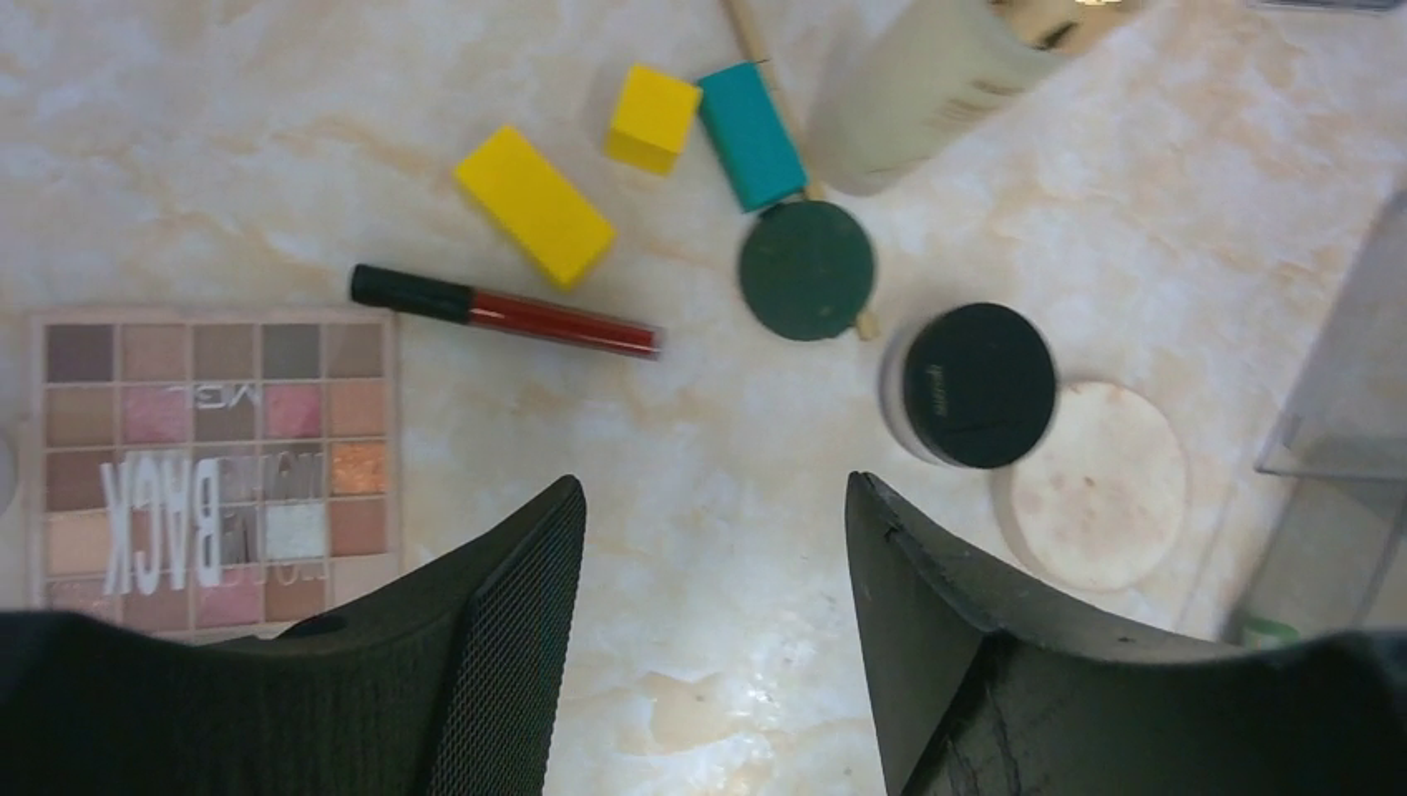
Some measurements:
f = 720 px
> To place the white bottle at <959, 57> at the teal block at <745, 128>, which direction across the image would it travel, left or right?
left
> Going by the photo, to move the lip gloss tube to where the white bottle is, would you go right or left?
right
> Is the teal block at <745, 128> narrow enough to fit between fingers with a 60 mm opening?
Yes
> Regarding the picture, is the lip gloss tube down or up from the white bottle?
down
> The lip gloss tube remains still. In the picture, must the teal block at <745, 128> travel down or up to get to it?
down
